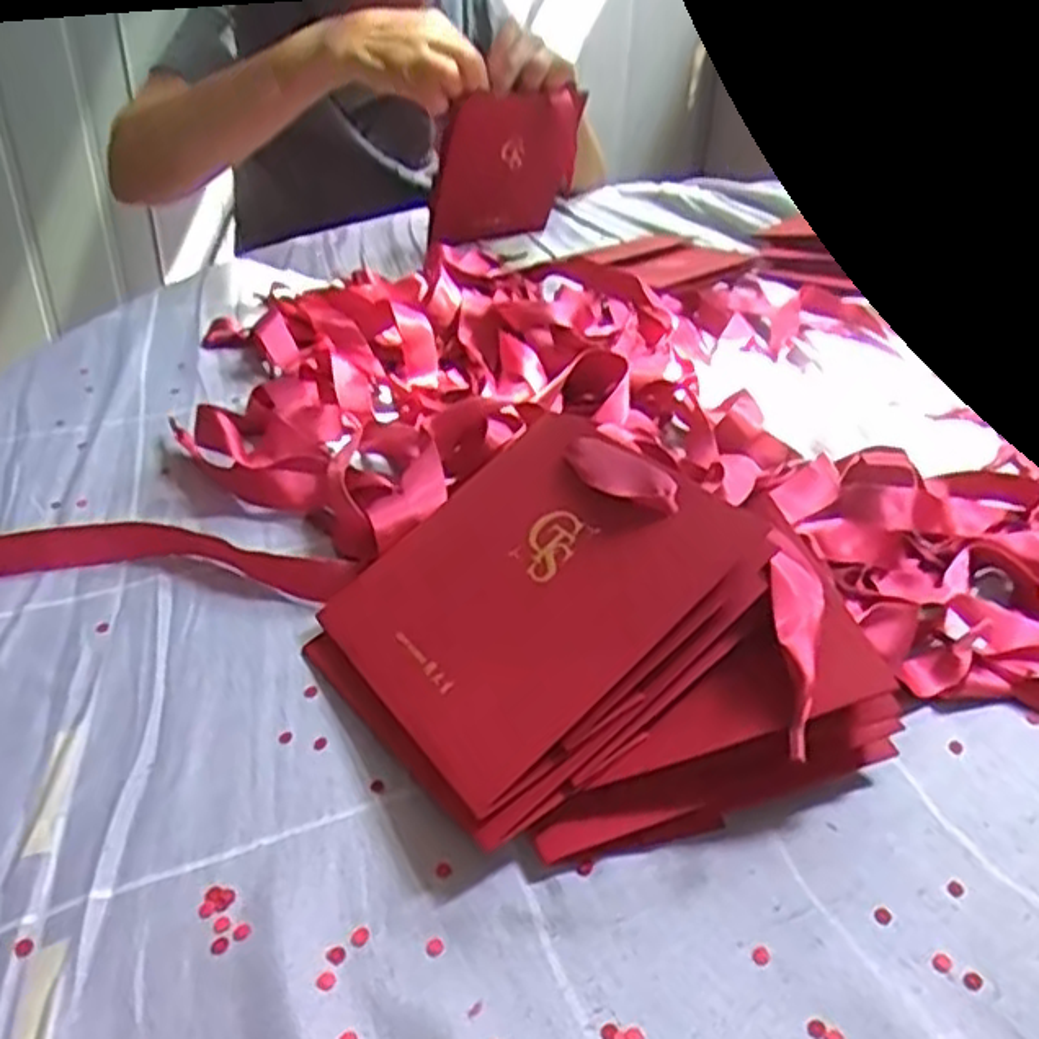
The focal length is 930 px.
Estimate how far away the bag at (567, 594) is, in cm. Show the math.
Edges: (432, 764), (705, 490)
Physical size ~ 15.1 cm
Size in pixels = sqrt((705 - 432)**2 + (764 - 490)**2) = 387 px
Distance = focal length * physical size / size in pixels = 930 * 15.1 / 387 = 36.3 cm
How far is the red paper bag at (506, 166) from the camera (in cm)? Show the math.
Edges: (509, 92), (508, 236)
Physical size ~ 13.0 cm
Size in pixels = sqrt((509 - 508)**2 + (236 - 92)**2) = 144 px
Distance = focal length * physical size / size in pixels = 930 * 13.0 / 144 = 84.0 cm
